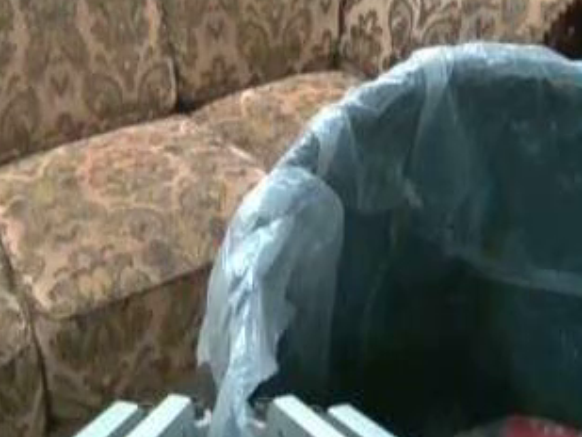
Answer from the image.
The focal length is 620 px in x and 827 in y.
Distance from camera to the point at (243, 100): does it exceed 3 m? Return a boolean.
false
What is the depth value of the point at (496, 298) (metres)?
The point at (496, 298) sits about 0.306 m away.
Report the depth value at the point at (388, 198). Measure in metres.
The camera is 0.268 m from the point at (388, 198).
